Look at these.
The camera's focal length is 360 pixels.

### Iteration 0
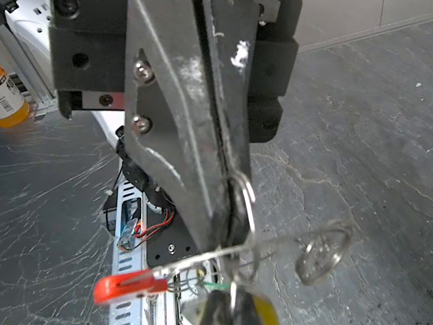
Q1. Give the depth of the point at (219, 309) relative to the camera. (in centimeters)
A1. approx. 8.7 cm

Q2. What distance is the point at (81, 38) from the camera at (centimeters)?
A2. approx. 13.3 cm

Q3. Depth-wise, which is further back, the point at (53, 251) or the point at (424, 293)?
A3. the point at (53, 251)


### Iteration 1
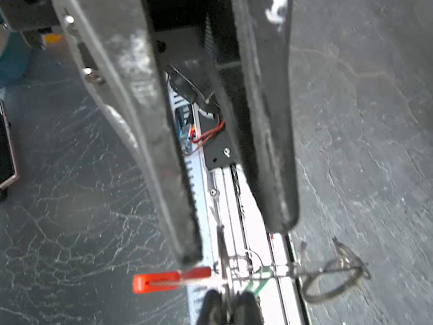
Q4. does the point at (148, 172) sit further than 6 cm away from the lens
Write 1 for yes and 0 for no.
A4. 1

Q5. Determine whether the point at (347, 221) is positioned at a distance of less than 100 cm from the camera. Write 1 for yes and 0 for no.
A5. 1

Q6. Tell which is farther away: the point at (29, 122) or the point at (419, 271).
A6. the point at (29, 122)

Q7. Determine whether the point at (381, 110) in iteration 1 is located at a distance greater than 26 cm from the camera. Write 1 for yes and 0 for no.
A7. 1


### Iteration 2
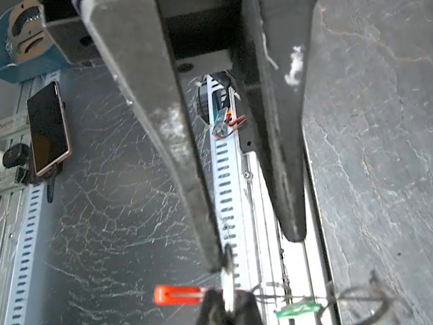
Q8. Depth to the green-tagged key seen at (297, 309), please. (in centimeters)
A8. approx. 42.5 cm

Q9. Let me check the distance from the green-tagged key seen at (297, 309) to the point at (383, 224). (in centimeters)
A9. approx. 12.9 cm


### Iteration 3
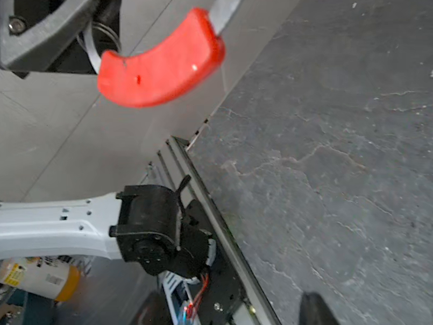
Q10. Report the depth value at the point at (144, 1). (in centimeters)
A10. approx. 66.1 cm

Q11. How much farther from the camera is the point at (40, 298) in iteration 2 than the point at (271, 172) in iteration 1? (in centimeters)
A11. 51.4 cm

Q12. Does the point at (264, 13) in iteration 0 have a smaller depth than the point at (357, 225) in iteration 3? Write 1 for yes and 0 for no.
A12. 1

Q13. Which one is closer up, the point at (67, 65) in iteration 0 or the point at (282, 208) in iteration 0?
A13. the point at (67, 65) in iteration 0

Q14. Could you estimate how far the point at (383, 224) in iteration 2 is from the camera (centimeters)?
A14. approx. 41.0 cm

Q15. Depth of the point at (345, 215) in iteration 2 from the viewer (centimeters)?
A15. approx. 43.1 cm

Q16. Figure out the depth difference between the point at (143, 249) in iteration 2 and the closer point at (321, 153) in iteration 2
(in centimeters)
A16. approx. 7.9 cm

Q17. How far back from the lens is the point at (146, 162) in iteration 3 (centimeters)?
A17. approx. 82.2 cm

